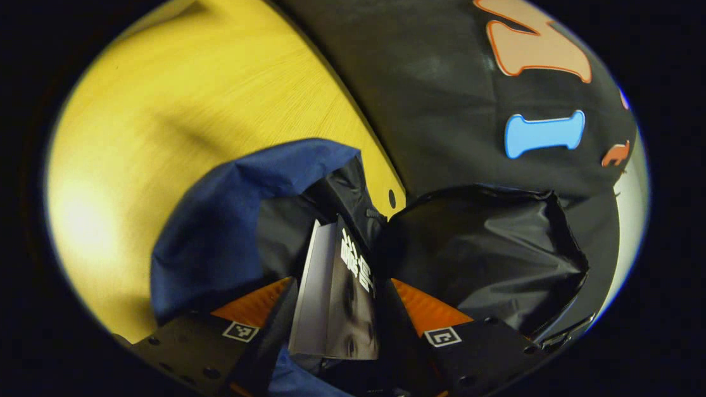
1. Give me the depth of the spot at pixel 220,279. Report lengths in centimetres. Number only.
9.9
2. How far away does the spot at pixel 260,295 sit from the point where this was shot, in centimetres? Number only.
9.7
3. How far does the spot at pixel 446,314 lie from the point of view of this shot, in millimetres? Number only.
80
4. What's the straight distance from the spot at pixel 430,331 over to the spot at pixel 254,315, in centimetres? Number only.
8.1
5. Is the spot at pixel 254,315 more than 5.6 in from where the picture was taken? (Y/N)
N
